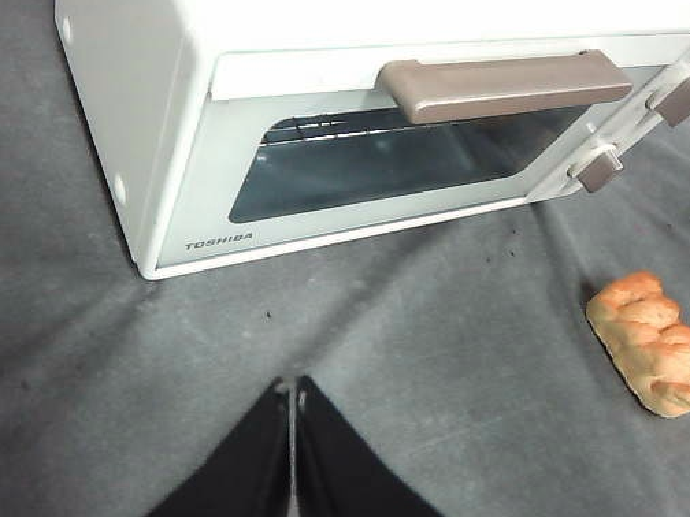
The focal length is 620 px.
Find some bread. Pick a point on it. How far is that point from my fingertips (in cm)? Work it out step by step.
Where the fingertips would meet: pixel (298, 396), depth ≈ 12.3 cm
Bread: pixel (656, 343), depth ≈ 43.9 cm
Ahead = object depth - fingertip depth = 43.9 - 12.3 = 31.6 cm
Right of the fingertips ≈ 25.4 cm
Down from the fingertips ≈ 3.9 cm
Total distance = √(ahead² + right² + down²) = √(31.6² + 25.4² + 3.9²) = 40.7 cm
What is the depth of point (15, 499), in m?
0.30
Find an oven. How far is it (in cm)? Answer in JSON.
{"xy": [297, 0], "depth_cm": 23.3}
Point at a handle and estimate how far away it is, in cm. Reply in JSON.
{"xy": [503, 85], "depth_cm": 26.9}
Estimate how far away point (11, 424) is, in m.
0.32
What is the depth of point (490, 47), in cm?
27.4
